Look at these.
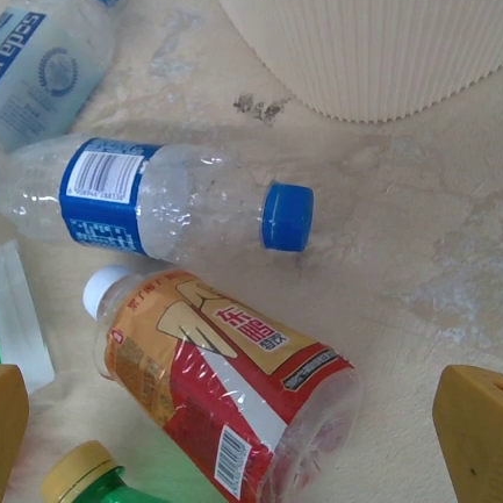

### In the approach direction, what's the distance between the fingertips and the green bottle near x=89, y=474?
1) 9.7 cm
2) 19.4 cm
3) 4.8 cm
3

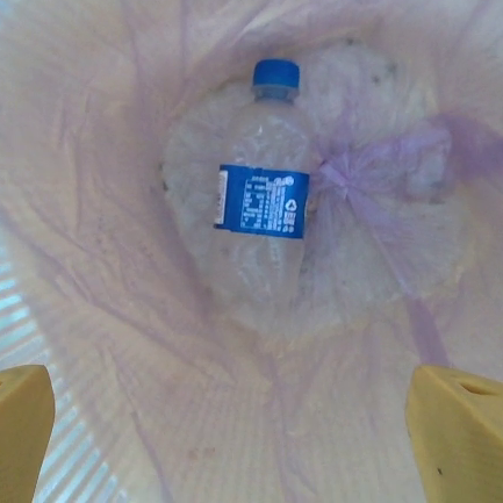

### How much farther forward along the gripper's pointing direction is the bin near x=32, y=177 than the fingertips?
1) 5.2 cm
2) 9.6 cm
2

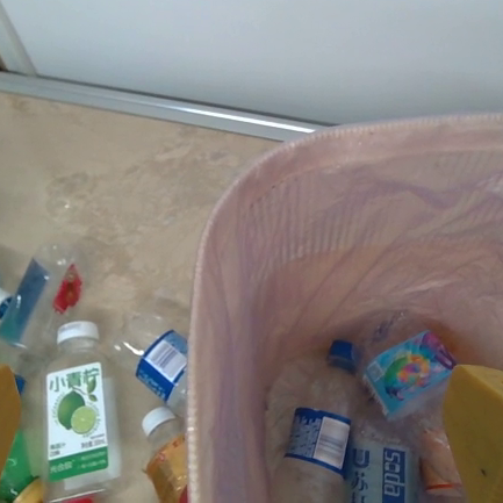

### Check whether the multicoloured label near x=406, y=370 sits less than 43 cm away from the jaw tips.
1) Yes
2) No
1

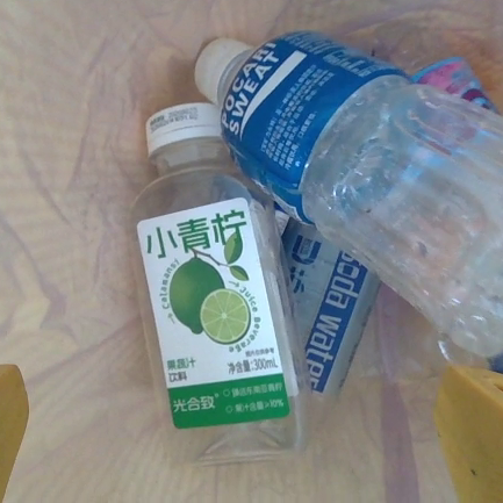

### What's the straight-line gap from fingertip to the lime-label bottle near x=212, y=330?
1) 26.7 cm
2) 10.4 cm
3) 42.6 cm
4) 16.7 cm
2

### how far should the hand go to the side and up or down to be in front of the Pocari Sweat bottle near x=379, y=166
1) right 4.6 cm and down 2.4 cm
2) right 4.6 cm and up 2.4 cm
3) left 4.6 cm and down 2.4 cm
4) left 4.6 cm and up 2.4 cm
2

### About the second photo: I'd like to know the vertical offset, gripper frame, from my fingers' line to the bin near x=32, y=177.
up 0.8 cm

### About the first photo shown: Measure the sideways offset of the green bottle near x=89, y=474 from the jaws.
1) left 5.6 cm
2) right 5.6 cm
1

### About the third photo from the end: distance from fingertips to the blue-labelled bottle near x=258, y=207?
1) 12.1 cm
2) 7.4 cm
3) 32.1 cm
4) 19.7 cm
4

